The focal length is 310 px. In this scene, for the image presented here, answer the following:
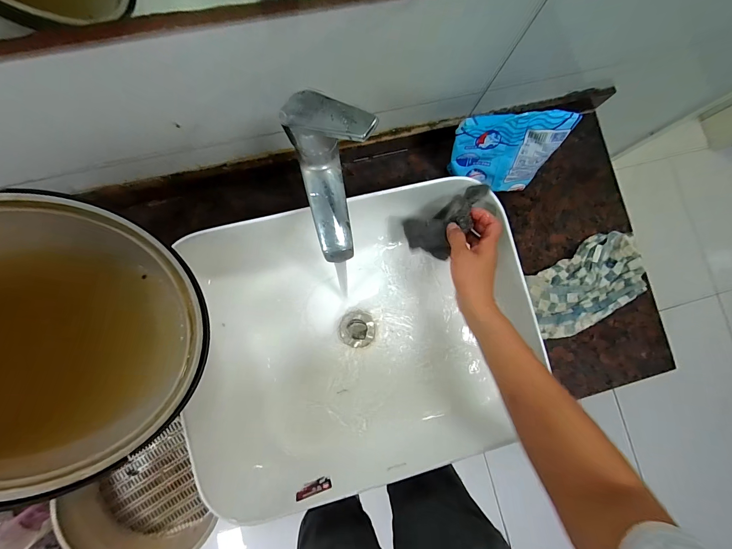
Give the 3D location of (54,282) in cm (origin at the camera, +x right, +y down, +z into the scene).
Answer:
(-37.1, 0.9, 37.4)

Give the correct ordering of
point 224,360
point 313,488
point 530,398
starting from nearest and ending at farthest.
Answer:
point 530,398
point 313,488
point 224,360

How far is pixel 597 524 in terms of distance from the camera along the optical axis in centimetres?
27.9

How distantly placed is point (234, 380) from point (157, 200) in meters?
0.330

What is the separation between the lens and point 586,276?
57.9 centimetres

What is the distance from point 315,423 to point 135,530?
1.109ft

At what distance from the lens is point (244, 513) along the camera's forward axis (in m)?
0.407

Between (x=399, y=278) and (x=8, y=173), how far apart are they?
56.6cm

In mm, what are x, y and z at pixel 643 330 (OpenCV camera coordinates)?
(520, 106, 589)

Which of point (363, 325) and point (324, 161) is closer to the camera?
point (324, 161)

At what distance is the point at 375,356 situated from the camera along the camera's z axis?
526 millimetres

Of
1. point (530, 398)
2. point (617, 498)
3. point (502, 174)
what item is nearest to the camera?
point (617, 498)

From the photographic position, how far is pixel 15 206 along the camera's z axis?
0.283 meters

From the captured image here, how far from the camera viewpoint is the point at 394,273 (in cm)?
53.7

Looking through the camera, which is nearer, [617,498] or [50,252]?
[617,498]

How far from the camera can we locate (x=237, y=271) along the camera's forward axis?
499mm

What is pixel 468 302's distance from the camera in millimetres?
385

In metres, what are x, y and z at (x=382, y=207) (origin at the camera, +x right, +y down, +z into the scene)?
(0.028, -0.111, 0.520)

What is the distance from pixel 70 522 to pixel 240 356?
1.086 ft

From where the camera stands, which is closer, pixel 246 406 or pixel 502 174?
pixel 246 406

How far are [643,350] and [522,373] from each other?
419mm

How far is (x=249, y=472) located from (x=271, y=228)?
14.08 inches

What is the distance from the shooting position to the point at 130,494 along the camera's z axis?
50.3cm
